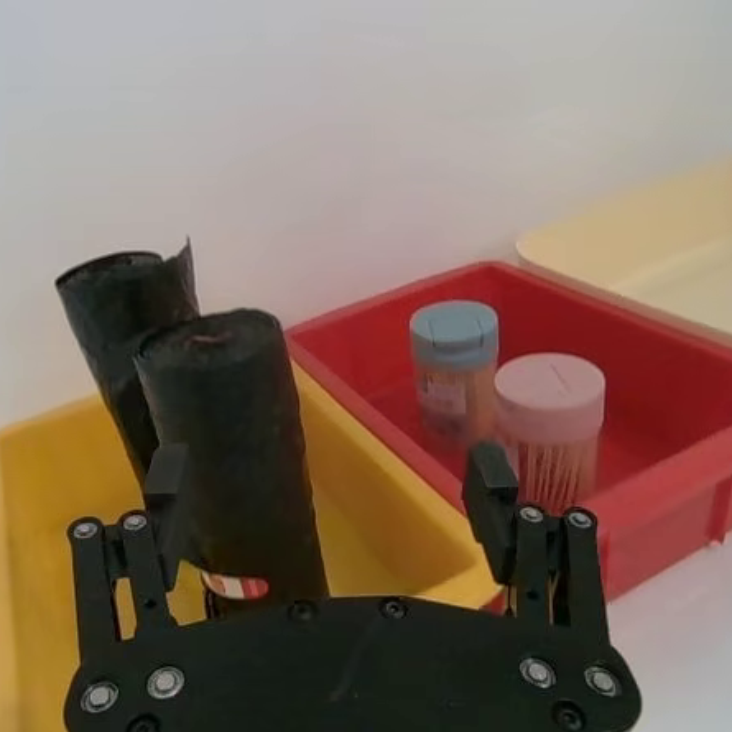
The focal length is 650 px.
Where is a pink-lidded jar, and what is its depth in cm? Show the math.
Location: (548, 393)
Edge pixels: (497, 433), (599, 433)
Apparent size = 599 - 497 = 102 px
True size ≈ 4.6 cm
Depth = focal length · true size / apparent size = 650 · 4.6 / 102 = 29.3 cm
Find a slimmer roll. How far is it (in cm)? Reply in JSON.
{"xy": [216, 370], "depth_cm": 19.4}
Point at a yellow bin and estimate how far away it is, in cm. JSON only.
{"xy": [395, 538], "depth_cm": 29.9}
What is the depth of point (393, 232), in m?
0.468
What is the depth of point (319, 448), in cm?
35.7
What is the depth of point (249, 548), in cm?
23.0
